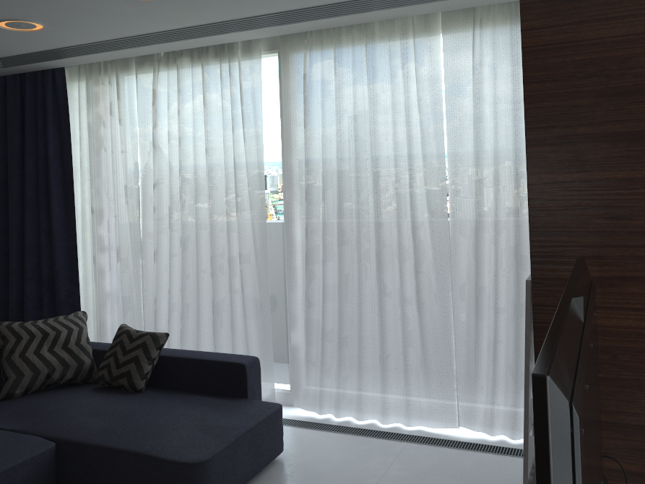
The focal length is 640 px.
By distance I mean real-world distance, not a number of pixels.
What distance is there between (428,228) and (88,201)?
283 centimetres

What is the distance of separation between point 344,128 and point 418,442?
1974 mm

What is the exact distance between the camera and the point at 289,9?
139 inches

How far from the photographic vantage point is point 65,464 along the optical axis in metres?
3.36

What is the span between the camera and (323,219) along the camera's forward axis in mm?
4216

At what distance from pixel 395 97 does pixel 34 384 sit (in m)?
2.84

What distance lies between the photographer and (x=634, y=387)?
2.00 m

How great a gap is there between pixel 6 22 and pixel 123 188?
1.64 meters

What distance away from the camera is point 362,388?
4207 mm

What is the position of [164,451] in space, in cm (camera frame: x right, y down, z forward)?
(-75, 99, 316)

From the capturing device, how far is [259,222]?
450cm

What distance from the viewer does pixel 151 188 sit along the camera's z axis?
4.88 meters

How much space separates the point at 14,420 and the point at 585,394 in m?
3.43

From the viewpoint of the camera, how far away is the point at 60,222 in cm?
518

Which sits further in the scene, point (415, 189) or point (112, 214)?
point (112, 214)

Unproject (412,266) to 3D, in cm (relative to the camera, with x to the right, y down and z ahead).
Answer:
(57, 15, 403)

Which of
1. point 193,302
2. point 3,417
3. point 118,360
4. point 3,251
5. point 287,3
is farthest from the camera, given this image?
point 3,251

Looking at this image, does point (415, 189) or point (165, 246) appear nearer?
point (415, 189)

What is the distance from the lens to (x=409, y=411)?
4.09 metres

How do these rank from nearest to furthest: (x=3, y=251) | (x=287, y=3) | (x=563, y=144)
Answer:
(x=563, y=144) < (x=287, y=3) < (x=3, y=251)

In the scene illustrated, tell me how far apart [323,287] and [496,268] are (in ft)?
3.72

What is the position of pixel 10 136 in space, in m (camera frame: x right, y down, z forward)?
(-2.60, -0.88, 5.27)

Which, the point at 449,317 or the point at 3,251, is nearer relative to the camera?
the point at 449,317
